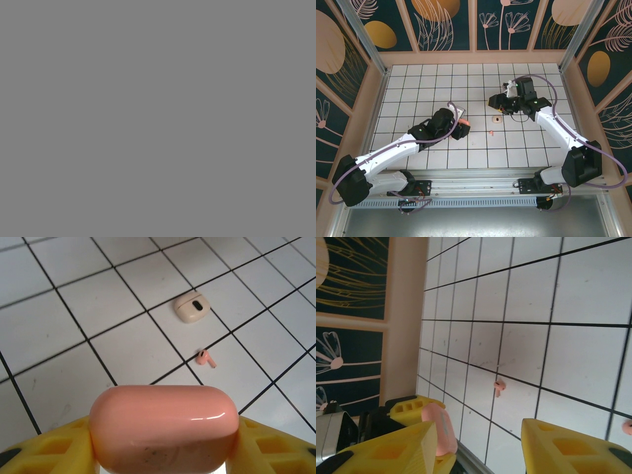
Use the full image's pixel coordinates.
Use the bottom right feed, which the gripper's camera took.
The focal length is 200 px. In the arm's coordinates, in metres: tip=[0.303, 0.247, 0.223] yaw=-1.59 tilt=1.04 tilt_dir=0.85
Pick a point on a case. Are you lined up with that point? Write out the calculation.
Case: at (440, 426)
Where the gripper would land if it went straight down: (625, 399)
Gap right in the image ≈ -0.114 m
Gap up in the image ≈ -0.022 m
Image right, in the arm's axes = (cos(yaw), sin(yaw)) = (cos(-1.59), sin(-1.59)) = (-0.019, -1.000)
Image up, in the arm's axes = (-sin(yaw), cos(yaw)) = (1.000, -0.019)
Move = gap right · image right + gap up · image up = -0.114 · (-0.019, -1.000) + (-0.022) · (1.000, -0.019) = (-0.020, 0.114) m
New position = tip + move = (0.303, 0.247) + (-0.020, 0.114) = (0.283, 0.361) m
Distance to move = √((-0.020)² + 0.114²) = 0.116 m
Lined up (within 0.02 m)? 0.116 ≥ 0.02, so no
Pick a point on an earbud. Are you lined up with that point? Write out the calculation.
Earbud: at (499, 386)
Where the gripper would land if it went straight down: (625, 399)
Gap right in the image ≈ -0.191 m
Gap up in the image ≈ 0.015 m
Image right, in the arm's axes = (cos(yaw), sin(yaw)) = (cos(-1.59), sin(-1.59)) = (-0.019, -1.000)
Image up, in the arm's axes = (-sin(yaw), cos(yaw)) = (1.000, -0.019)
Move = gap right · image right + gap up · image up = -0.191 · (-0.019, -1.000) + 0.015 · (1.000, -0.019) = (0.019, 0.191) m
New position = tip + move = (0.303, 0.247) + (0.019, 0.191) = (0.322, 0.438) m
Distance to move = √(0.019² + 0.191²) = 0.192 m
Lined up (within 0.02 m)? 0.192 ≥ 0.02, so no
